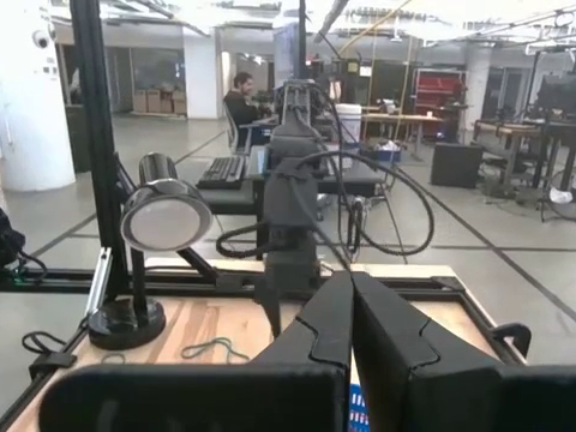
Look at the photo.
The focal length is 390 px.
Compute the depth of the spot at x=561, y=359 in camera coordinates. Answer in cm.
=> 190.3
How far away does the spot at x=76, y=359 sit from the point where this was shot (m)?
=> 0.638
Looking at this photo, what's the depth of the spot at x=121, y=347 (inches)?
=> 26.1
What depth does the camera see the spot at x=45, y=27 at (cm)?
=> 357.7
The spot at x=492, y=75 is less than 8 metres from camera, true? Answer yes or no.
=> yes
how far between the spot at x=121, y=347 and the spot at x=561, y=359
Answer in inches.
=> 84.9
